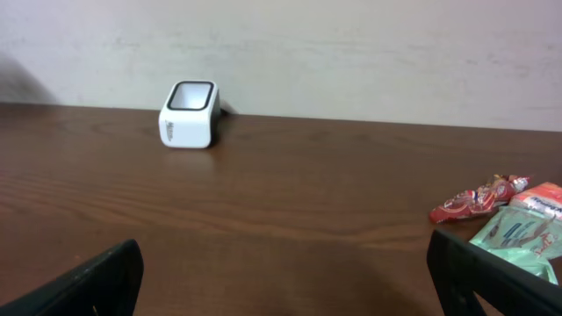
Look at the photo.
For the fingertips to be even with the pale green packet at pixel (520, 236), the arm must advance 15.3 cm.
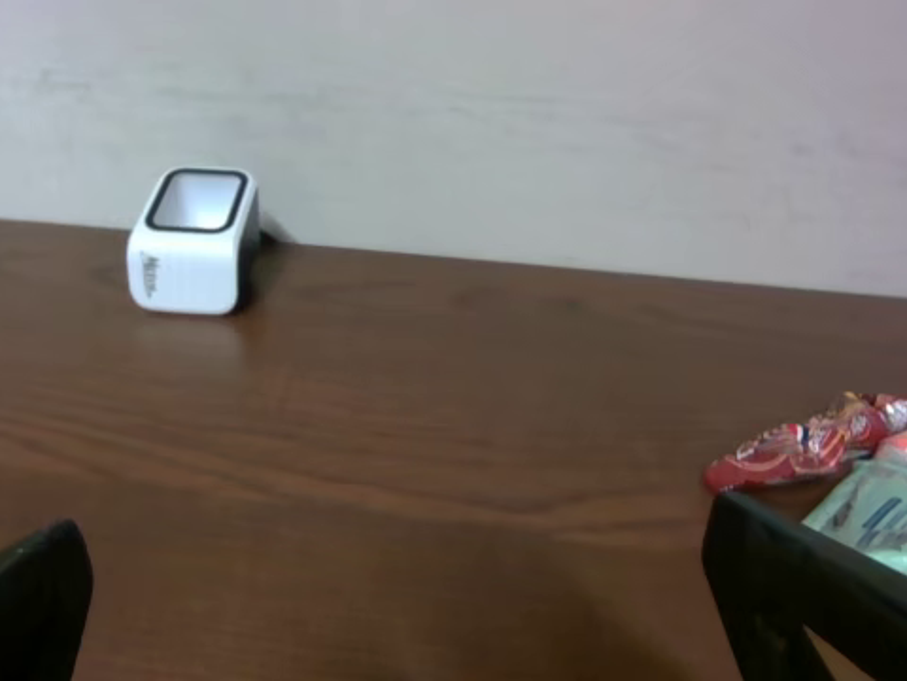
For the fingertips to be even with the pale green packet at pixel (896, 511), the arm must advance 16.3 cm.
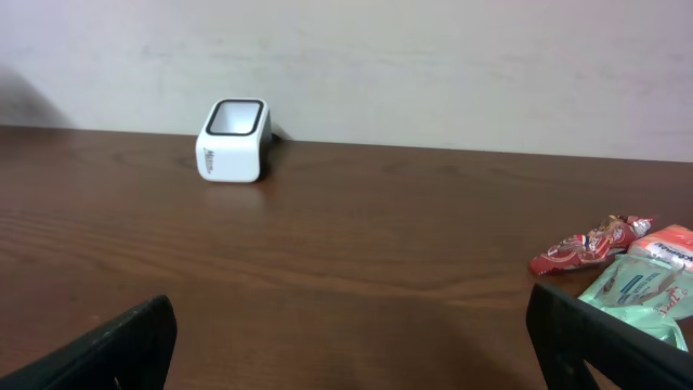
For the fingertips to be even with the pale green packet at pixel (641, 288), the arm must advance 15.8 cm.
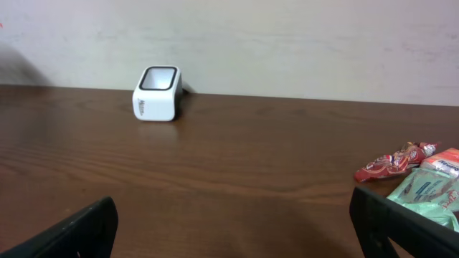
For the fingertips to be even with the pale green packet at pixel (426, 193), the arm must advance 15.2 cm.
